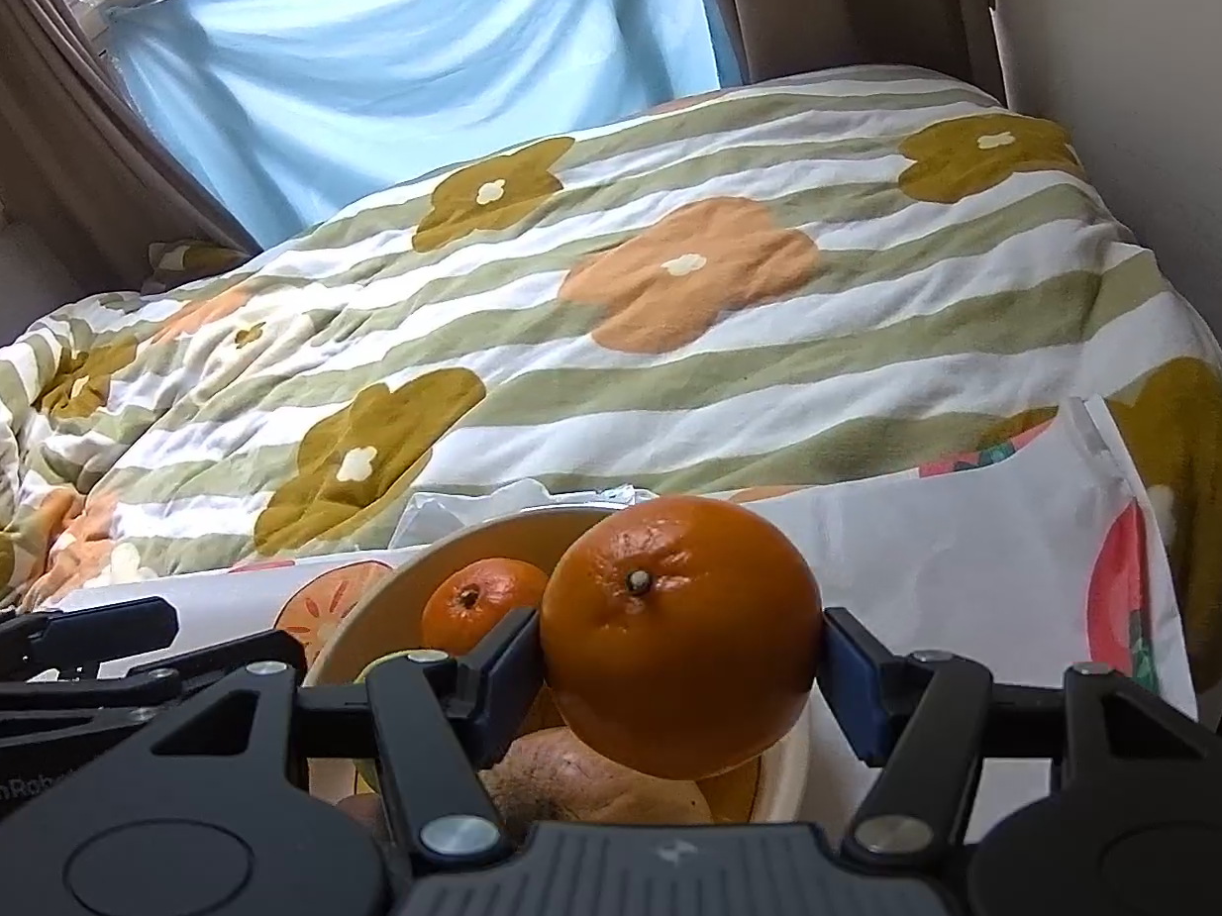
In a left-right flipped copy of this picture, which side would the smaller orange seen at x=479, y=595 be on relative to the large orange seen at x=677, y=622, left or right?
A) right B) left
A
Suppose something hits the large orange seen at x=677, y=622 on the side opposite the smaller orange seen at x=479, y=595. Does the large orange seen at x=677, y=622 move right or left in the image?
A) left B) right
A
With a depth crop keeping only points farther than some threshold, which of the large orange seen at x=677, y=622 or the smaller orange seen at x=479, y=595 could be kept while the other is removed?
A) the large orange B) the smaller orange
B
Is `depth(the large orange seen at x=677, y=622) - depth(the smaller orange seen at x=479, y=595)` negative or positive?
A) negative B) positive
A
